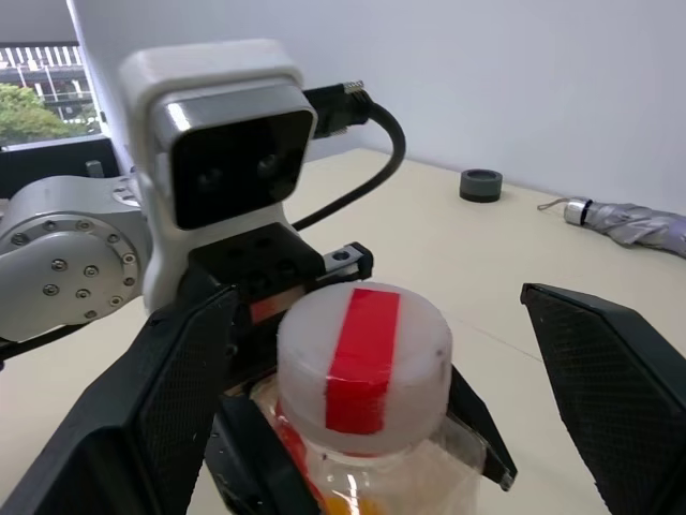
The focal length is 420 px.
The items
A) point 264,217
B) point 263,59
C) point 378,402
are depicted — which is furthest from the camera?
point 264,217

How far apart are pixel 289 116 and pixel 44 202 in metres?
0.13

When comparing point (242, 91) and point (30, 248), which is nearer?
point (242, 91)

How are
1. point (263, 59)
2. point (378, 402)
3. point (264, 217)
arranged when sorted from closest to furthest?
point (378, 402), point (263, 59), point (264, 217)

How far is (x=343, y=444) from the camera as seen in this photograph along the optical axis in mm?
90

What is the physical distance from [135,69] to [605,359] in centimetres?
11.8

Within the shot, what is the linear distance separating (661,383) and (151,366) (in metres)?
0.08

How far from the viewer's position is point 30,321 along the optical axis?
182 millimetres

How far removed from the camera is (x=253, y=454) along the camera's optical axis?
10.5 cm

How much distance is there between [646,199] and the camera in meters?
0.55

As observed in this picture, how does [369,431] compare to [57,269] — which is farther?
[57,269]

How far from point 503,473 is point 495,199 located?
56.4cm

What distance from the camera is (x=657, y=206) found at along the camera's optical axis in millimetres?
540

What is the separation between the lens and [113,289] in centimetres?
19.2

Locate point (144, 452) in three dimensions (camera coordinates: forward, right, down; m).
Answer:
(0.059, -0.027, 0.027)

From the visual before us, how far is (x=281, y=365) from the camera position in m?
0.10

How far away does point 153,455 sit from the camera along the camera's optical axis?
61mm

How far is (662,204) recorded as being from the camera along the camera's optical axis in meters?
0.54

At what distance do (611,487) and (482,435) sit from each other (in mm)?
51

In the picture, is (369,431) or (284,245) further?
(284,245)

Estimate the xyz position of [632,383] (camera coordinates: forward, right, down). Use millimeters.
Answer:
(66, 47, 19)

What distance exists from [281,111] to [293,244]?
0.05 meters

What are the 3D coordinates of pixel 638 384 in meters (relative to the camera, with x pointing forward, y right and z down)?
(0.065, 0.047, 0.019)
